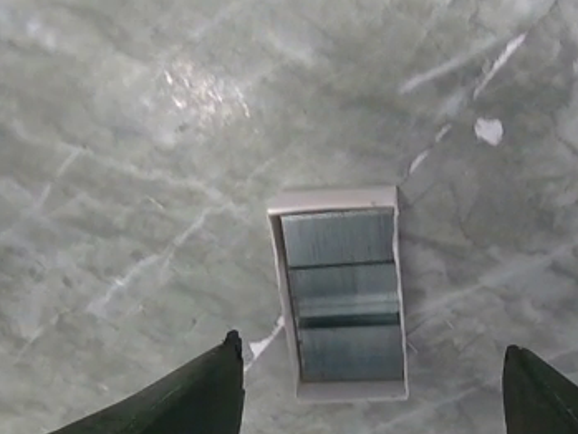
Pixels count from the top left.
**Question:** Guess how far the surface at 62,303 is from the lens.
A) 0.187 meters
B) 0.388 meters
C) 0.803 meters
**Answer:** A) 0.187 meters

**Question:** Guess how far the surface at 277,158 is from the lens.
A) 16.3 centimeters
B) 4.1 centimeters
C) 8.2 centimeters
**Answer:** A) 16.3 centimeters

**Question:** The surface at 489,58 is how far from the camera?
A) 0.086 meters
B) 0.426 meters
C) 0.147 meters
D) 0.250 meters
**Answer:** C) 0.147 meters

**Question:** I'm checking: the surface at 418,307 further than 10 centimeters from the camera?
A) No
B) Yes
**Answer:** B) Yes

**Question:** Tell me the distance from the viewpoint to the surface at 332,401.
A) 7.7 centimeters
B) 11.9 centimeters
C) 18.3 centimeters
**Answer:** C) 18.3 centimeters

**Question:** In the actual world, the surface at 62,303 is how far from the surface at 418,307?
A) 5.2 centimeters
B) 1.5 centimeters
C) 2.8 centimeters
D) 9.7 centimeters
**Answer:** D) 9.7 centimeters

